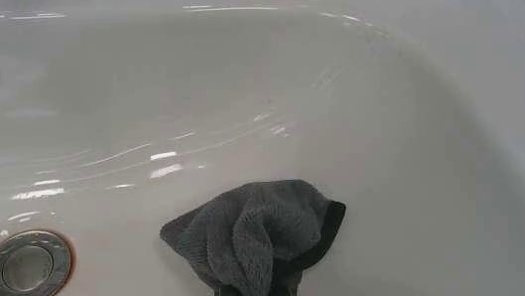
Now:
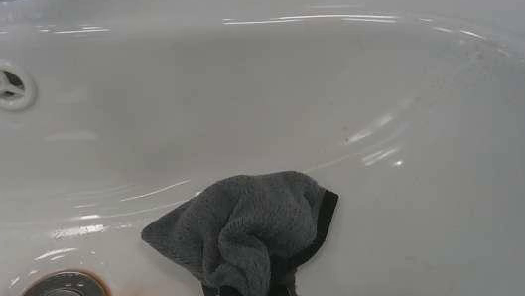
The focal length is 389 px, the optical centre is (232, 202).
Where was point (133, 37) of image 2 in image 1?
[80, 22]
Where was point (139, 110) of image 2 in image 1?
[90, 86]
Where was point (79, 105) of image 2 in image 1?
[36, 82]
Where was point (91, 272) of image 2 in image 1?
[55, 231]
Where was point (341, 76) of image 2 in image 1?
[265, 55]
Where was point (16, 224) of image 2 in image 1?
out of view
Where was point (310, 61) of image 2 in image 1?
[236, 42]
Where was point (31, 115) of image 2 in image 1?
out of view
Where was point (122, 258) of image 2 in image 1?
[82, 218]
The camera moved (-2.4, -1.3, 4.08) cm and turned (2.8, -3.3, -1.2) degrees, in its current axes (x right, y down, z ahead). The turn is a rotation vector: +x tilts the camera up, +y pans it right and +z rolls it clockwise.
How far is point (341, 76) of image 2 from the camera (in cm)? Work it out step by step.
Match in image 1: (265, 55)
Lens distortion: small
Corrected for the turn = (265, 55) rotated by (-2.8, 3.3, 1.2) degrees = (290, 76)
Disparity in x = 290 - 341 = -51 px
Pixels from centre = 290 - 232 = 58 px
Depth = (focal length * move right - pixels from centre * move ahead) / disparity = (389 * (-2.4) - 58 * 4.08) / (-51) = (-933.6 - 236.64) / (-51) = -1170.24 / (-51) = 22.9 cm
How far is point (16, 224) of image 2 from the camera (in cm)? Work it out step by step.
Match in image 1: out of view, so can't triangulate
Depth ≈ 25.5 cm
